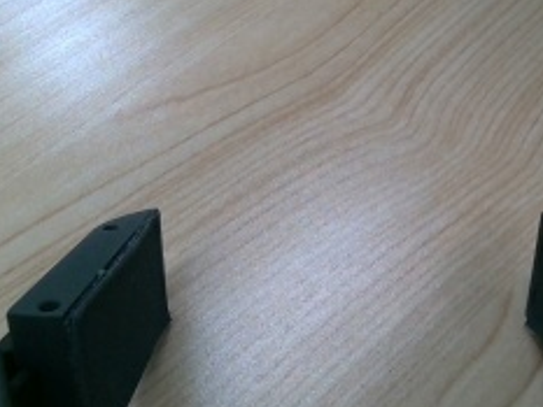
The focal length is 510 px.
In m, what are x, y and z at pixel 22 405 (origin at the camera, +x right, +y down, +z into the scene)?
(-0.031, 0.025, 0.064)

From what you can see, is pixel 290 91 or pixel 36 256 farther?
pixel 290 91

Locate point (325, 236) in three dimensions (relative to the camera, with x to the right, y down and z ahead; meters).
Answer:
(0.012, 0.007, 0.112)

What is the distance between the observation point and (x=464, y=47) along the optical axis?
0.139m

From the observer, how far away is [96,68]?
141mm

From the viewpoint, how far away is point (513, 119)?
0.126 meters

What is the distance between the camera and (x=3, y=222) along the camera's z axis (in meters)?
0.118

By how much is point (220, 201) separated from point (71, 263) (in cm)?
4.8

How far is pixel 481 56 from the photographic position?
137 millimetres

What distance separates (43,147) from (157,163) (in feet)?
0.096

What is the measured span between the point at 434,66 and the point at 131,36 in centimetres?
8.5

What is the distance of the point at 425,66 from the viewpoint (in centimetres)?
13.6

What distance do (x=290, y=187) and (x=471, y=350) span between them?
0.173ft

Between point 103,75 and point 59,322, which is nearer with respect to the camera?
point 59,322

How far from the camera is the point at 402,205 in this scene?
4.52 inches

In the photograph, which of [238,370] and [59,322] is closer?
[59,322]

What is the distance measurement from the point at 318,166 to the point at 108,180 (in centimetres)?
5.0

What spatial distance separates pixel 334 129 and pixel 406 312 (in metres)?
0.049

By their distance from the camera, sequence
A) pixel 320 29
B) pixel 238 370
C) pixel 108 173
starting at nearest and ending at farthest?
pixel 238 370 < pixel 108 173 < pixel 320 29

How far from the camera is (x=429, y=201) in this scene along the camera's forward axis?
0.115m

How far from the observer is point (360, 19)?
0.146m

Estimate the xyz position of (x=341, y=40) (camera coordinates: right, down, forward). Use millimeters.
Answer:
(20, -46, 142)

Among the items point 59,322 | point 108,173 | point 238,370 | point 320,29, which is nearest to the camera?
point 59,322
